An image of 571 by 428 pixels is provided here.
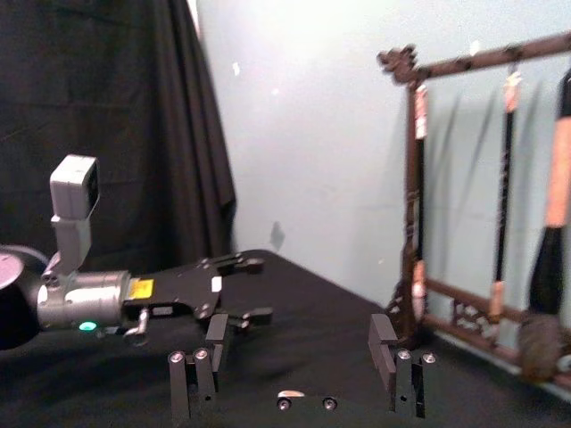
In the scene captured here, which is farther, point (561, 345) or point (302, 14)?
point (302, 14)

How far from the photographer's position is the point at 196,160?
976mm

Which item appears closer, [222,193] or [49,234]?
[49,234]

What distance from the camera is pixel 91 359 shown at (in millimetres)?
474

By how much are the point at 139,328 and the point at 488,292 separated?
386 millimetres

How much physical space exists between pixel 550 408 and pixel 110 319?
1.449ft

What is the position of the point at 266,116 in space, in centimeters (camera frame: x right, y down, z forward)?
(-3.8, -21.9, 78.6)

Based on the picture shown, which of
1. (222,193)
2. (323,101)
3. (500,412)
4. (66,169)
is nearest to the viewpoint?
(66,169)

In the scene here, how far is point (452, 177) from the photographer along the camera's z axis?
422mm

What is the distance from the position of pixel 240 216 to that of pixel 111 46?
53.2cm

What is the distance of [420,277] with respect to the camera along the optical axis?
393mm

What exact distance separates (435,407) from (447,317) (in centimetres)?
37.5

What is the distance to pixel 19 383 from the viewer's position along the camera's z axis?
17.17 inches

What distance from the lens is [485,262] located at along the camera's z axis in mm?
405

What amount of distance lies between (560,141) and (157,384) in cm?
46.9

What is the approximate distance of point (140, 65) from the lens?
891 millimetres

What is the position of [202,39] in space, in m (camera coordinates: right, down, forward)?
(-0.233, -0.502, 1.003)

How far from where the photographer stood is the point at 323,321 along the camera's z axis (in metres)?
0.534

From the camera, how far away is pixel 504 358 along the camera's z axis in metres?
0.336

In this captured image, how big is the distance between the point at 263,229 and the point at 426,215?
50.0 centimetres

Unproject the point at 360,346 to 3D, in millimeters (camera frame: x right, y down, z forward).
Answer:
(103, 176, 465)

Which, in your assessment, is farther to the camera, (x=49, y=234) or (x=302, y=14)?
(x=49, y=234)

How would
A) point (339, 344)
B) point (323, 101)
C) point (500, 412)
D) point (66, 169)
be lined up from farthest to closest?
point (323, 101), point (339, 344), point (500, 412), point (66, 169)
